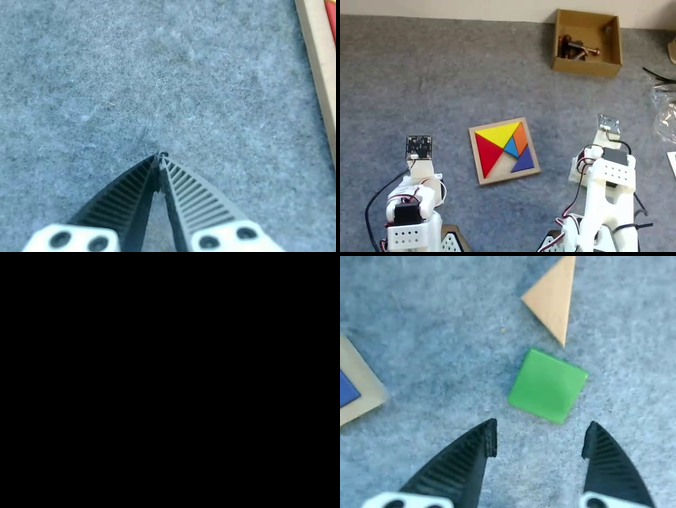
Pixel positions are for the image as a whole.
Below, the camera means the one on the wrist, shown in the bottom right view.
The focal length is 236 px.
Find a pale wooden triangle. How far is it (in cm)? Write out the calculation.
Pixel: (552, 297)
Opposite edges: (522, 295), (570, 301)
Apparent size = √((570 − 522)² + (301 − 295)²) = 48 px
Actual size ≈ 2.3 cm
Depth = focal length × actual size / apparent size = 236 × 2.3 / 48 = 11.3 cm
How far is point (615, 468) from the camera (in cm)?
8.8
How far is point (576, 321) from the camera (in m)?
0.13
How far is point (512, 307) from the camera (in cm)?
12.6
